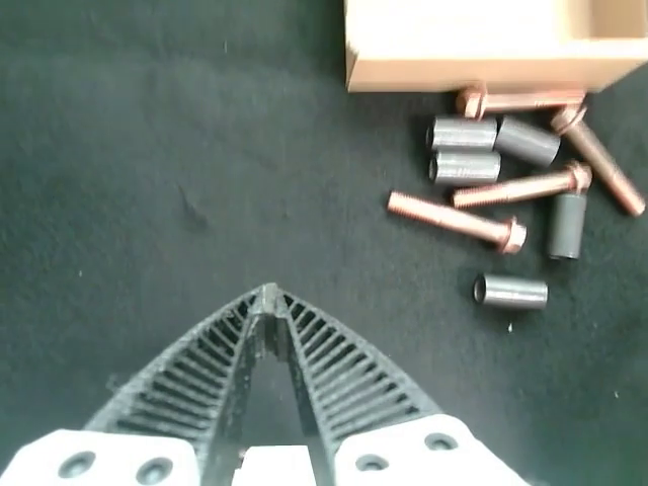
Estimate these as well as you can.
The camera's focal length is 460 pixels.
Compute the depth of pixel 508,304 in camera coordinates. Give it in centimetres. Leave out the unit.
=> 24.5
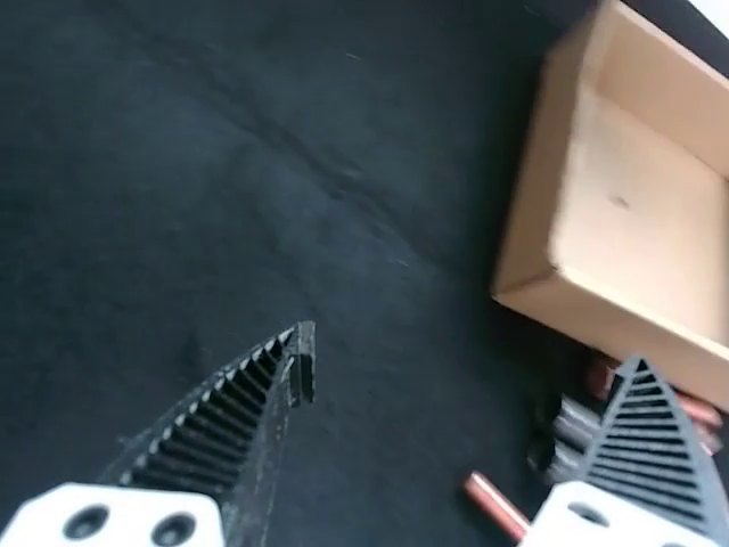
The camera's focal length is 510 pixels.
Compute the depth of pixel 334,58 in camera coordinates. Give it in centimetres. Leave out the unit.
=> 31.8
